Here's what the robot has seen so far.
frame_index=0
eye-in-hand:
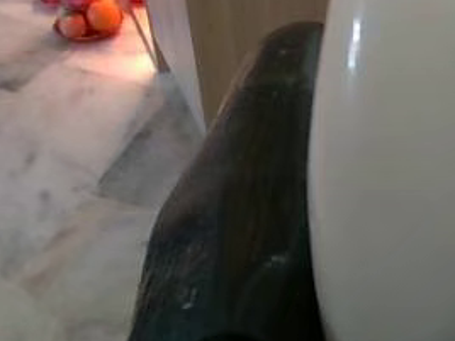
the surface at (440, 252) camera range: 3in
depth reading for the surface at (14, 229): 47in
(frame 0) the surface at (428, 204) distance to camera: 3in
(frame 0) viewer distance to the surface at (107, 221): 46in
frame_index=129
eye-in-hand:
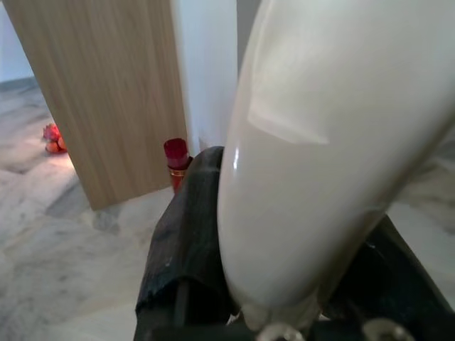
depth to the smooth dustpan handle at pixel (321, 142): 3in
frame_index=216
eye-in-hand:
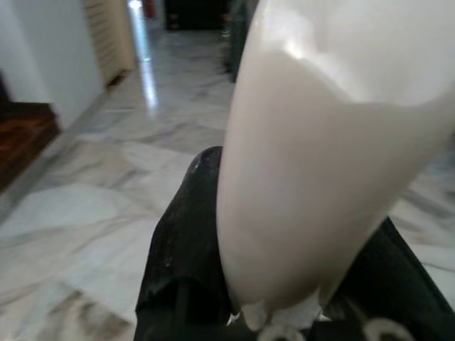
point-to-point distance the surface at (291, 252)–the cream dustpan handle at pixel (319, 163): 1in
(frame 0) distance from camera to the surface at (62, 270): 44in
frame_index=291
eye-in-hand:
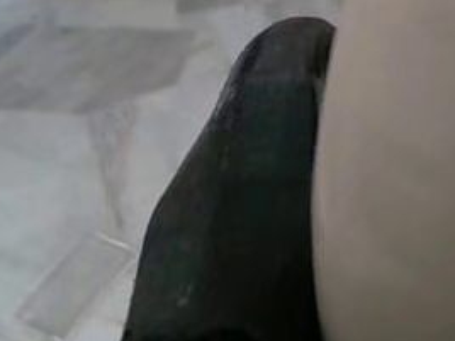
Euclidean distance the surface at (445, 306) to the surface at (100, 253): 42in
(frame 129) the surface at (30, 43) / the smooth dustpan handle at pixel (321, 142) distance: 40in
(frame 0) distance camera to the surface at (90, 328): 41in
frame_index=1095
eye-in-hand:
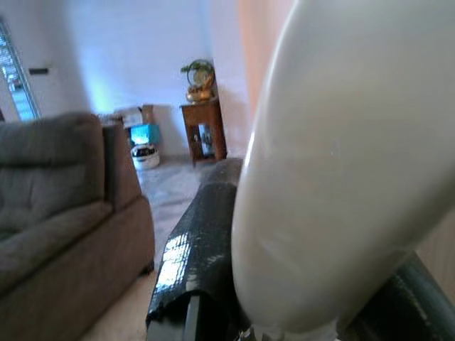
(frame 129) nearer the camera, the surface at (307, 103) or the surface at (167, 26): the surface at (307, 103)
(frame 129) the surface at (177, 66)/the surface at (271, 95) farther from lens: the surface at (177, 66)
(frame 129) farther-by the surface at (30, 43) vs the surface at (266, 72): 30in
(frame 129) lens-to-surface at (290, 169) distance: 3in
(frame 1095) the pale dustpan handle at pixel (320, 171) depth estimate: 2in
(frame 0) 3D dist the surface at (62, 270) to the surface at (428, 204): 43in
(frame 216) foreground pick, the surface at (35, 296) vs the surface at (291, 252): the surface at (291, 252)
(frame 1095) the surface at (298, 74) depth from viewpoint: 2in
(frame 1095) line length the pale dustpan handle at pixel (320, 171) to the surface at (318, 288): 1in
